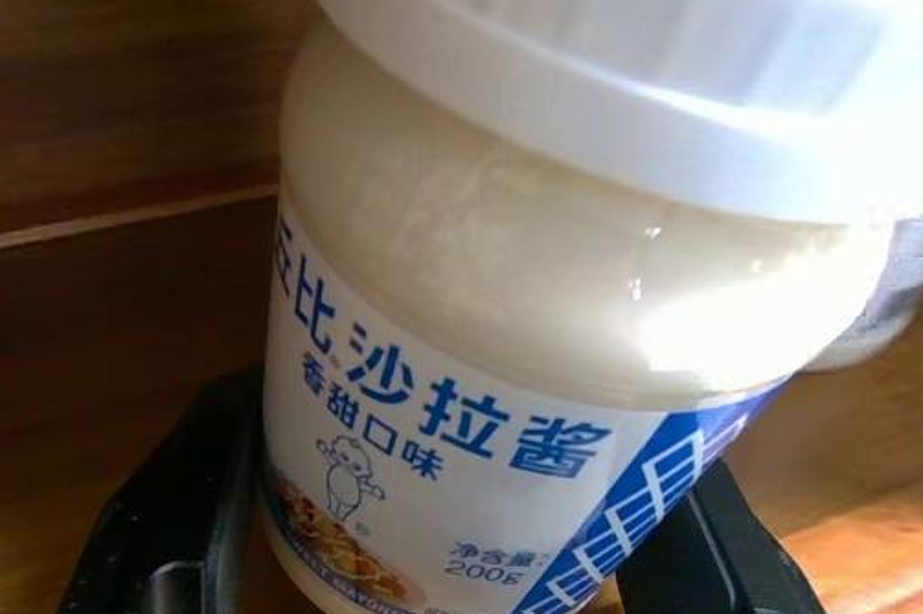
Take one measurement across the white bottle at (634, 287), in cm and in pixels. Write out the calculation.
Real size ~ 5.3 cm
Endpoints: (276, 264), (865, 302)
Size in pixels = sqrt((865 - 276)**2 + (302 - 264)**2) = 590 px
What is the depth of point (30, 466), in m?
0.127
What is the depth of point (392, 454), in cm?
6.8
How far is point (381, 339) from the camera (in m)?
0.061
